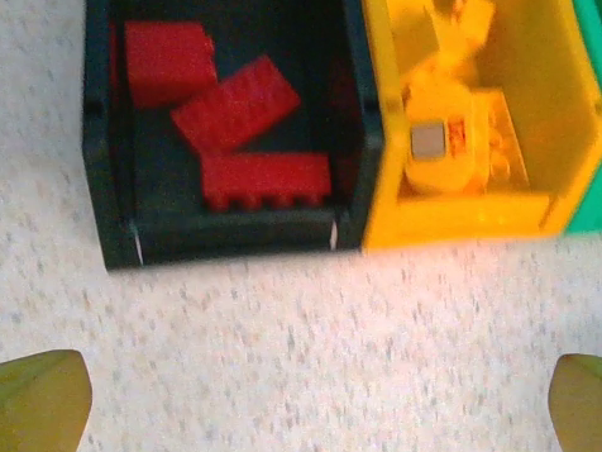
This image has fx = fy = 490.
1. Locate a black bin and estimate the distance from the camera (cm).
column 110, row 124, 19 cm
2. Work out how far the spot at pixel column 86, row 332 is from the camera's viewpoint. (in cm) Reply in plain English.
24 cm or so.
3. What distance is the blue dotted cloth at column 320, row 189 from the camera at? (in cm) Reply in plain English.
I don't see the blue dotted cloth anywhere in the frame.
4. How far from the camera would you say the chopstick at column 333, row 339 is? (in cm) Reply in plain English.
No chopstick in view, so I can't say.
